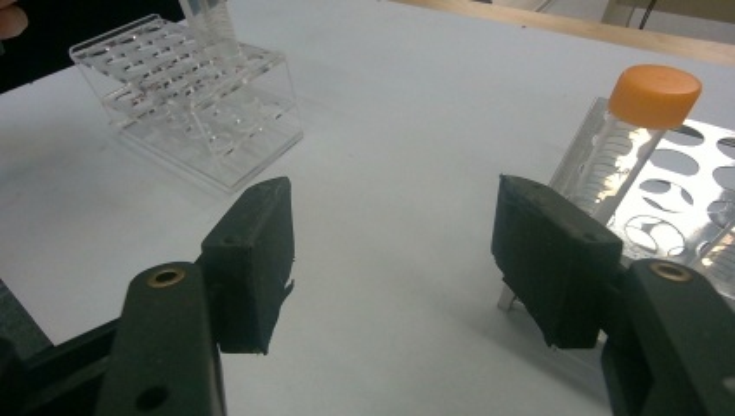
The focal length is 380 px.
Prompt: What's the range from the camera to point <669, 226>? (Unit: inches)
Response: 5.5

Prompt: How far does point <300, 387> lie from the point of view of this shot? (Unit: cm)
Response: 18.1

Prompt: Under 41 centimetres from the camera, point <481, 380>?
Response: Yes.

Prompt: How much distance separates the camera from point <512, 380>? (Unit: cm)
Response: 17.7

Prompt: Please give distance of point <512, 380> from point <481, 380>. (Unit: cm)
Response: 1.5

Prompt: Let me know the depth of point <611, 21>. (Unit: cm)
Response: 136.4

